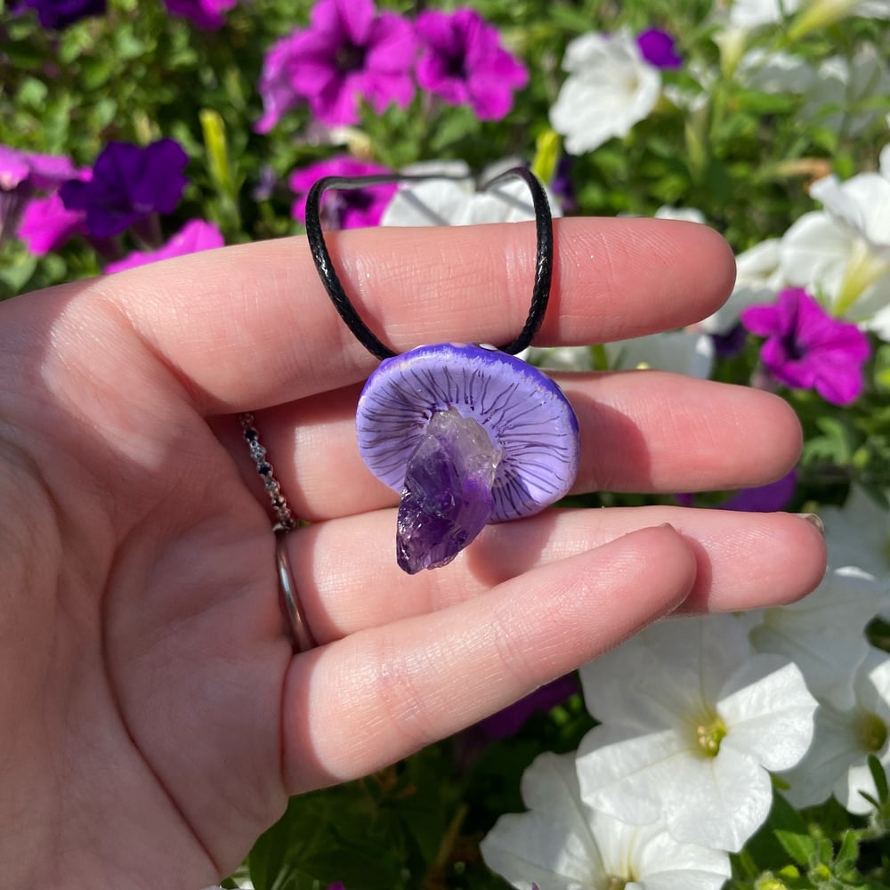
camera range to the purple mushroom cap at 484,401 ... 18.0 centimetres
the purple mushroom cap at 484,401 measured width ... 2.9 centimetres
